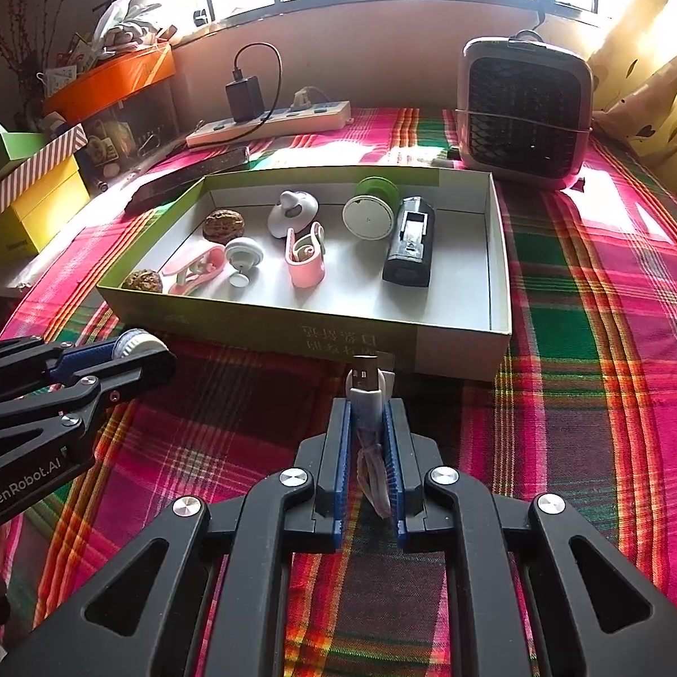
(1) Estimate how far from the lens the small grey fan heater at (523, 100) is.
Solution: I'd say 0.212 m.
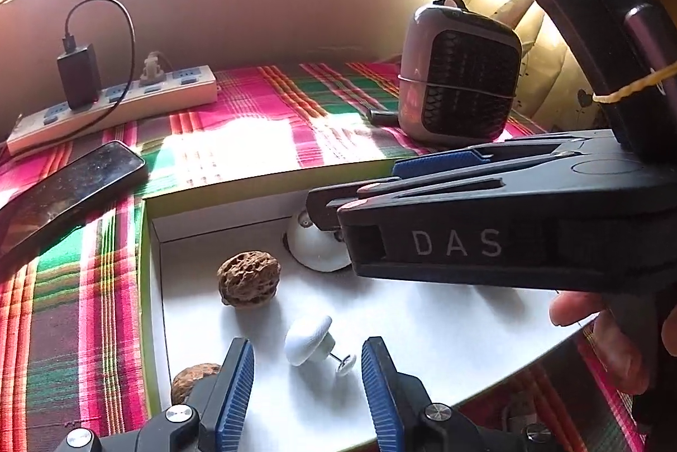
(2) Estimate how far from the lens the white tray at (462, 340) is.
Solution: I'd say 0.163 m.
